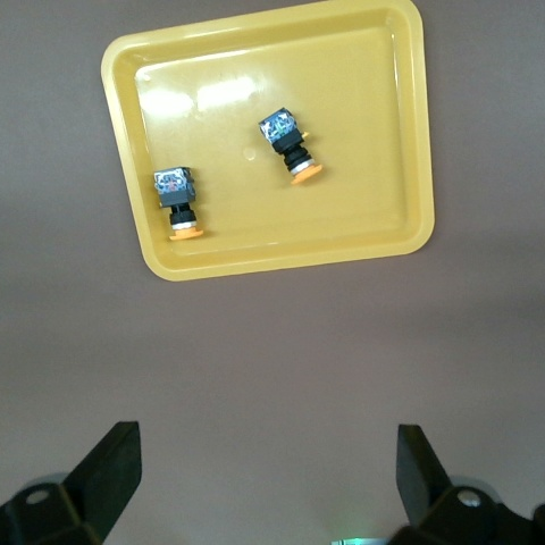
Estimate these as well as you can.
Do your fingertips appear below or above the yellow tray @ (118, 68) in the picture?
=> Below.
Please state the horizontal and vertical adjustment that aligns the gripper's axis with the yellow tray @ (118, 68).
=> 18.1 centimetres to the left; 24.1 centimetres up.
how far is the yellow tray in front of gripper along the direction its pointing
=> Approx. 33.0 centimetres.
